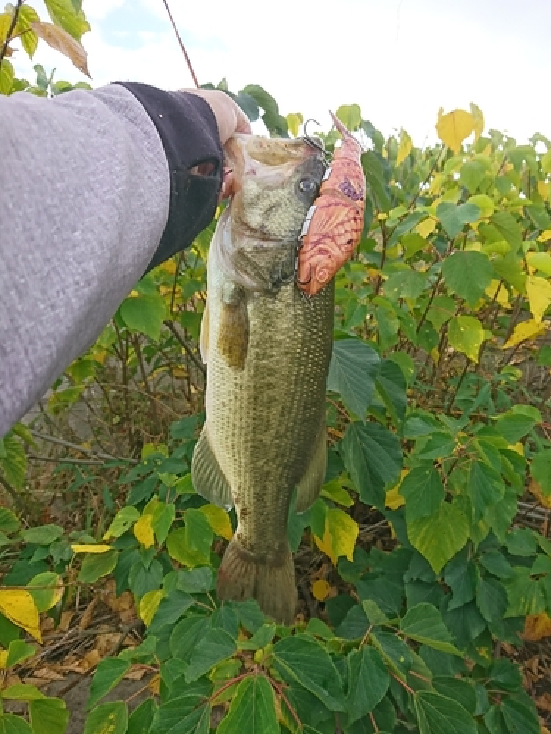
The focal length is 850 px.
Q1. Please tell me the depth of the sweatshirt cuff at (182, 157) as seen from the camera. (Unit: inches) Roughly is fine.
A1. 23 inches.

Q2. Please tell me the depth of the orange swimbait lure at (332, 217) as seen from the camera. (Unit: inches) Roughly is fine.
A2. 24 inches.

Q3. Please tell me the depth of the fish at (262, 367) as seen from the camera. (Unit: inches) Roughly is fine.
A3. 27 inches.

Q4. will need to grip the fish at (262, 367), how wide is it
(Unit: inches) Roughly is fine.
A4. 4 inches.

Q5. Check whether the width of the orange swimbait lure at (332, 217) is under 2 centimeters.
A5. Nope.

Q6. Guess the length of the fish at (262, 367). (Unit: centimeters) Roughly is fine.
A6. 38 centimeters.

